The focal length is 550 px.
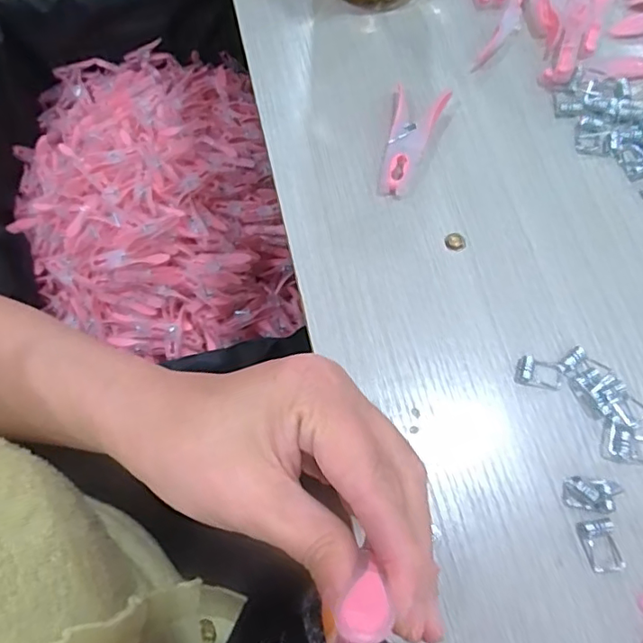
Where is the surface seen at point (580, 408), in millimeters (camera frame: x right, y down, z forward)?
(134, 45, 285)

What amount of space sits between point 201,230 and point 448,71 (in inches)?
17.40

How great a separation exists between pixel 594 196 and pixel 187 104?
0.738 metres

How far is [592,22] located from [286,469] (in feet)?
1.200

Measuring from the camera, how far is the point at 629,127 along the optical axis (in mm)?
341

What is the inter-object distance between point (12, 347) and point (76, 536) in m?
0.092

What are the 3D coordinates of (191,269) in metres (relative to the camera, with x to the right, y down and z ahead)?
(-0.173, -0.069, 0.730)

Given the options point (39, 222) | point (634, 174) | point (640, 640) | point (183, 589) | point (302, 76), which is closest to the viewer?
point (640, 640)

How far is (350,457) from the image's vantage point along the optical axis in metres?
0.173

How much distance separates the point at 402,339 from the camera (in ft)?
0.991

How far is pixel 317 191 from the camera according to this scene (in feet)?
1.099

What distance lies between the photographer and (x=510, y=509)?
26.9cm

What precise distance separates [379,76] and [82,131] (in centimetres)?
67.6

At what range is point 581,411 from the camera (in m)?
0.284

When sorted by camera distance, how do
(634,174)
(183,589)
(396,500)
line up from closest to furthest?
(396,500) → (183,589) → (634,174)

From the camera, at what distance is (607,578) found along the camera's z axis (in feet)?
0.844

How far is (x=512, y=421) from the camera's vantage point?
28.4cm

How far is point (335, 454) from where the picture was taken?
173mm

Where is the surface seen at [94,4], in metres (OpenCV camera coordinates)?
(-0.361, -0.503, 0.874)

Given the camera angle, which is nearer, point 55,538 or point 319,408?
point 319,408

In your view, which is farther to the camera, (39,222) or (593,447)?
(39,222)

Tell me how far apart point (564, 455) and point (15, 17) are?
101.2 cm

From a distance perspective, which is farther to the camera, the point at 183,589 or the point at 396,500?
the point at 183,589
